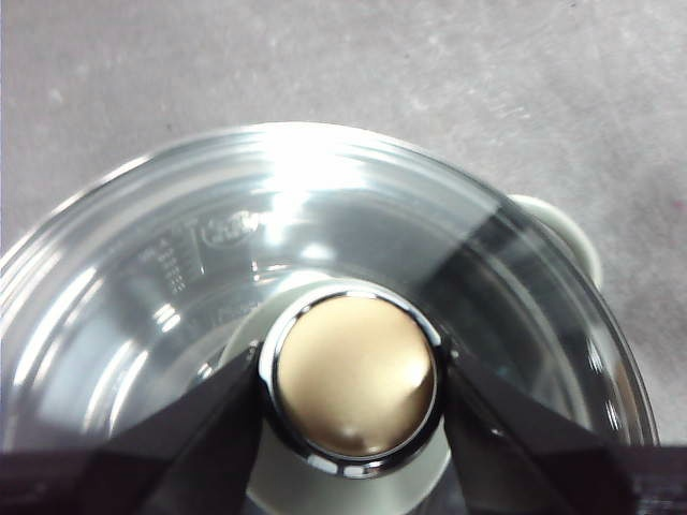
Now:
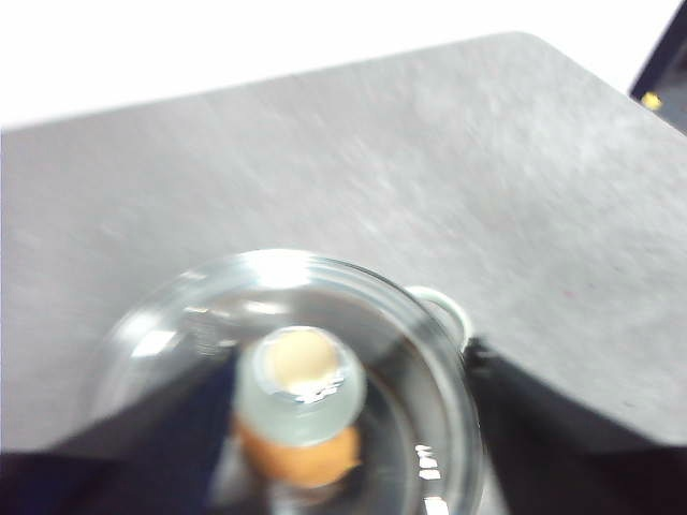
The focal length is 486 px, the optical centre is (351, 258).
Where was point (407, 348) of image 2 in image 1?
[493, 288]
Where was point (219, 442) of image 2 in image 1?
on the gripper
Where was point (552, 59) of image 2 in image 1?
out of view
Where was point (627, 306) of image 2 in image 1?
out of view
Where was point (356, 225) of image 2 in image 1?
[398, 101]
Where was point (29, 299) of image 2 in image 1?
out of view
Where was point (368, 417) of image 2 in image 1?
hidden
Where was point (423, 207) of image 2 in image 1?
[488, 78]
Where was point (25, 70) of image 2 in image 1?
out of view
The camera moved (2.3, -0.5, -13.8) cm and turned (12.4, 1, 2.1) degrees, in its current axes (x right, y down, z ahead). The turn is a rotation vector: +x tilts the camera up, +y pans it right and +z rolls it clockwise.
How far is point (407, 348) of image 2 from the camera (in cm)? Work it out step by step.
In image 1: (493, 288)
Lens distortion: small
Corrected for the turn = (493, 288) rotated by (-12.4, -1, -2.1) degrees = (492, 391)
Parallax in x = 492 − 407 = 85 px
Pixels from centre = 492 − 351 = 141 px
Depth = (focal length × move right − pixels from centre × move ahead) ÷ parallax = (486 × 2.3 − 141 × (-13.8)) ÷ 85 = (1117.8 − (-1945.8)) ÷ 85 = 3063.6 ÷ 85 = 36.0 cm
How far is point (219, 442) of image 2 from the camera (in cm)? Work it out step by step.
In image 1: it moves with the camera, so can't triangulate
Depth by eye ≈ 11.5 cm
